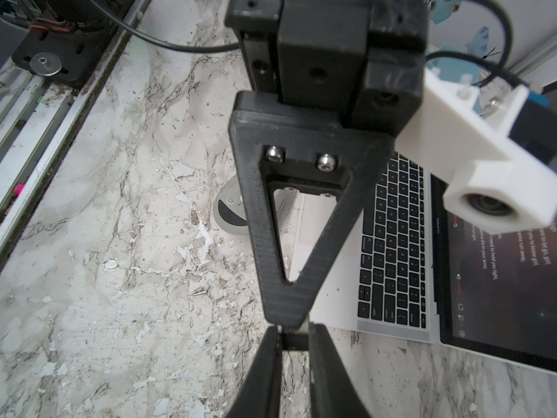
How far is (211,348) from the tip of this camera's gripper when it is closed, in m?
0.198

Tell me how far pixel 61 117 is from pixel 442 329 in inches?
20.94

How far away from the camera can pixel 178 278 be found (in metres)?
0.266

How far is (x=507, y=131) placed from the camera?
8.8 centimetres

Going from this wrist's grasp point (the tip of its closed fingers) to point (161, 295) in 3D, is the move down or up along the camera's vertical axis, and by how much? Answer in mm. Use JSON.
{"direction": "down", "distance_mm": 37}

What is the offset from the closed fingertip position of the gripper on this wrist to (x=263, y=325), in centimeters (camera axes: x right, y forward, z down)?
(-2.2, 17.4, 7.4)

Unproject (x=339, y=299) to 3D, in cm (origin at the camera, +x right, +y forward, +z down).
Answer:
(7.6, 28.5, 10.4)

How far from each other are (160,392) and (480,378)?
396mm

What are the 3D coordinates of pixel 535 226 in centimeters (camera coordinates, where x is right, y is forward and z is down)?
(9.9, 8.5, 0.6)

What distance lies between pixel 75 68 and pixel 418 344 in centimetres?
53.5

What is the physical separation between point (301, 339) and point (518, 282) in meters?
0.298

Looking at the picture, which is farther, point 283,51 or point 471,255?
point 471,255

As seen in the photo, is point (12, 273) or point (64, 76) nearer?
point (12, 273)

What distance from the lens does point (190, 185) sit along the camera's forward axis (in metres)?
0.295

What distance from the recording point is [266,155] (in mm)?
93

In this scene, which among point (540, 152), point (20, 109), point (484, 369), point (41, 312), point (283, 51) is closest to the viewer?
point (283, 51)

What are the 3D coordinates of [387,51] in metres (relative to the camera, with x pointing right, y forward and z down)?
(0.033, 0.070, -0.045)

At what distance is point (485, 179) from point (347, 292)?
229 millimetres

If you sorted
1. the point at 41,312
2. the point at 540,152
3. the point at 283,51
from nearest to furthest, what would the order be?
1. the point at 283,51
2. the point at 540,152
3. the point at 41,312

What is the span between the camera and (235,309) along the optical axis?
269 mm

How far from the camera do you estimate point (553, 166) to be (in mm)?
90

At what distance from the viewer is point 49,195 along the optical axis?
264 mm

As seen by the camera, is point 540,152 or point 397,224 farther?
point 397,224

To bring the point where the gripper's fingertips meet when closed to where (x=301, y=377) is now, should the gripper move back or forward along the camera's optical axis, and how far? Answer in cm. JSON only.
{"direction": "forward", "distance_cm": 16.8}

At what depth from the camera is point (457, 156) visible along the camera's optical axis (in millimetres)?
98

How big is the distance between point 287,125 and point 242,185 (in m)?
0.027

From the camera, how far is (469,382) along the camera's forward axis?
0.298 m
